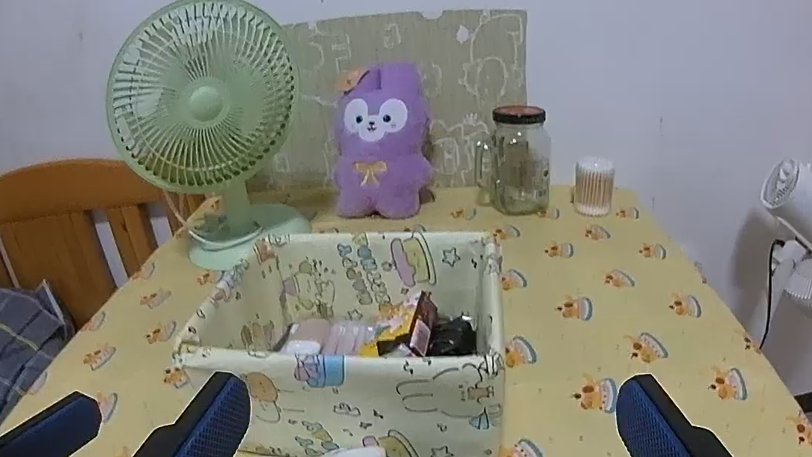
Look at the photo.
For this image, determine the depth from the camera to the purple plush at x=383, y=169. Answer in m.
About 0.612 meters.
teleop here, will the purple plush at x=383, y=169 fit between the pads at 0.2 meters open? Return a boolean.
True
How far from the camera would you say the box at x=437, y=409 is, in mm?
About 243 millimeters.
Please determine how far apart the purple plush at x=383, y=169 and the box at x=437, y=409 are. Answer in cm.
About 42.2 centimeters.
